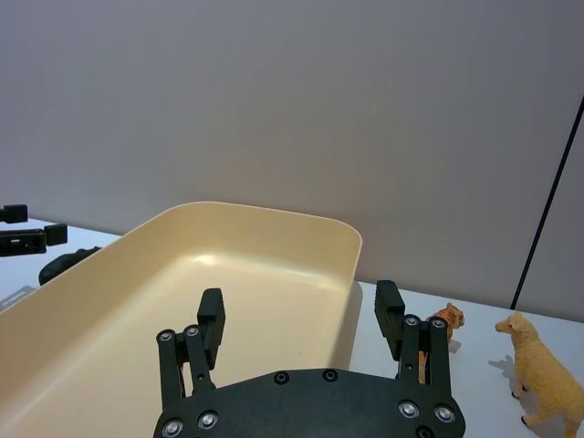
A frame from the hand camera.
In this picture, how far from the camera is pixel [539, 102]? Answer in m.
0.341 meters

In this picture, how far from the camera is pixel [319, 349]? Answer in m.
0.362 meters

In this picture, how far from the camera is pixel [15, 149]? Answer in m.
0.531 meters

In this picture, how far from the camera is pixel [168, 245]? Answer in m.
0.461 meters

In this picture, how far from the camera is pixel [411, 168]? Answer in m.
0.401 meters

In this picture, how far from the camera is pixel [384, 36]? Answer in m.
0.349 meters

